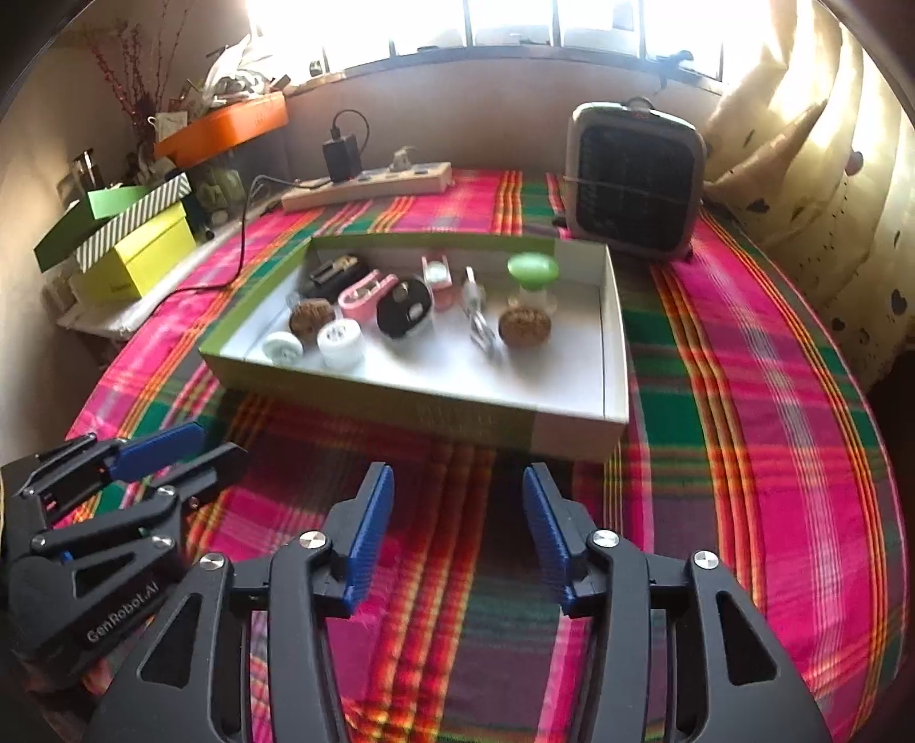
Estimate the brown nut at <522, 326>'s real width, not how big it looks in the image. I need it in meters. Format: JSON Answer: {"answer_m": 0.029}
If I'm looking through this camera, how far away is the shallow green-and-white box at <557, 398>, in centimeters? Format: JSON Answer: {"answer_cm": 17.6}
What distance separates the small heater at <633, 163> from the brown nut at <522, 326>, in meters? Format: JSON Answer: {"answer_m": 0.173}
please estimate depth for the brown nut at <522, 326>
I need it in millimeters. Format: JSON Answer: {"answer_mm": 186}
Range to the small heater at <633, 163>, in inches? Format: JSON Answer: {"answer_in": 8.1}
